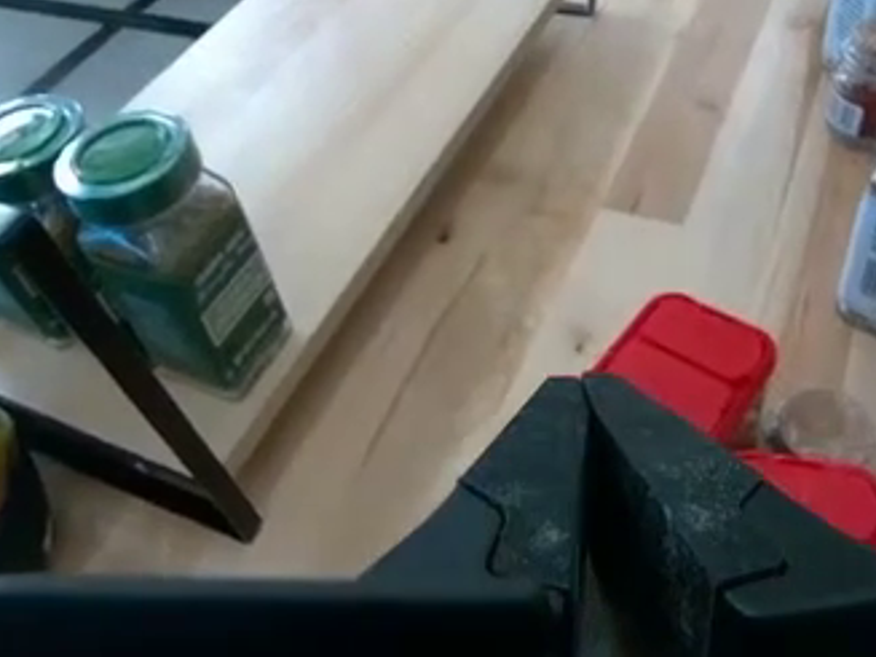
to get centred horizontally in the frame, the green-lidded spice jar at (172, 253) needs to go right.
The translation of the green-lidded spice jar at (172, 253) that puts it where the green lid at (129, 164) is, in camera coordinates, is 0 inches left, 1 inch up and 0 inches back.
